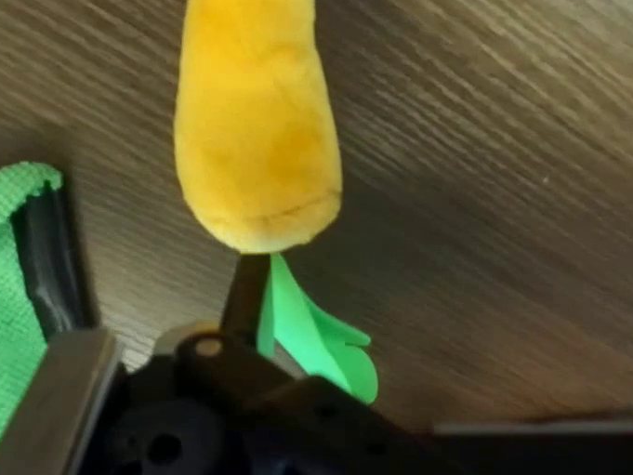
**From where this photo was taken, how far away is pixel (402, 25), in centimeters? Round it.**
18 centimeters

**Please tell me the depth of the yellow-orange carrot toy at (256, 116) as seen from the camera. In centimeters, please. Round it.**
15 centimeters

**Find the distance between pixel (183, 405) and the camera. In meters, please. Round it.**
0.11 meters

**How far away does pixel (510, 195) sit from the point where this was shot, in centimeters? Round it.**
20 centimeters

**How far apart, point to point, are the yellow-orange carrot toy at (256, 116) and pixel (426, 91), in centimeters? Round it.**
6 centimeters

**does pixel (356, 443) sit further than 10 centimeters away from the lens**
nope

